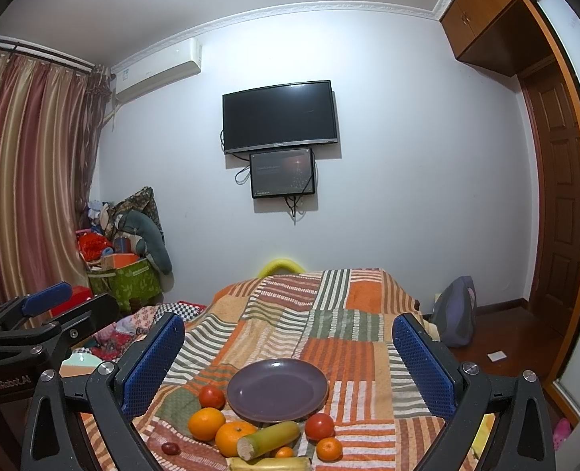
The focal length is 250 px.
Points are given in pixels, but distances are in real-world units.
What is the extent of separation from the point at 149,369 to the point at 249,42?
204.7 cm

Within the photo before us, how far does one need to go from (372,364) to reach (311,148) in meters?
1.265

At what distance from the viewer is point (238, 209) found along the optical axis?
5.313 feet

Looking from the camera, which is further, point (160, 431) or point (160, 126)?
point (160, 126)

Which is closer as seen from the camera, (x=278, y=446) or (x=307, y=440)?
(x=278, y=446)

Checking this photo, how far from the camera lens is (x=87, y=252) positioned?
1.356 meters

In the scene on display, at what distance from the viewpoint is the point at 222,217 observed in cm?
164.1

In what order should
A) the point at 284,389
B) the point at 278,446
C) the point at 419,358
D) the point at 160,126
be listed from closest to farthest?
the point at 419,358 < the point at 278,446 < the point at 284,389 < the point at 160,126

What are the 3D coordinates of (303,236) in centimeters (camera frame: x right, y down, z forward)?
(8.7, 0.9, 158.5)

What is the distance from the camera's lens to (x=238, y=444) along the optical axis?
222mm

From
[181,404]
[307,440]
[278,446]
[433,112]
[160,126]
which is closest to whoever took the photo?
[278,446]

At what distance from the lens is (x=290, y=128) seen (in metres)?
1.428

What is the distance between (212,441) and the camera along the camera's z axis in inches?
10.53

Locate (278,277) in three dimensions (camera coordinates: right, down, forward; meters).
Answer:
(-0.042, 0.155, 0.892)

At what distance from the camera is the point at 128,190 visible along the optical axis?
171.7 centimetres

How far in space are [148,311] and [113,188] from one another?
134.0 centimetres

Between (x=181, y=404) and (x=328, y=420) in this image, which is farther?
(x=181, y=404)

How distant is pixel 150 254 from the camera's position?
161.0 cm

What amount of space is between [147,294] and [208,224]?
695 millimetres

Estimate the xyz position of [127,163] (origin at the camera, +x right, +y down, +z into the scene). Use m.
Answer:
(-1.366, -0.628, 1.690)

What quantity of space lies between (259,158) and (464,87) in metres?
1.638

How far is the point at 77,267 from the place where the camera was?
1296 millimetres

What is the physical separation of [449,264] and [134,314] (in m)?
1.994
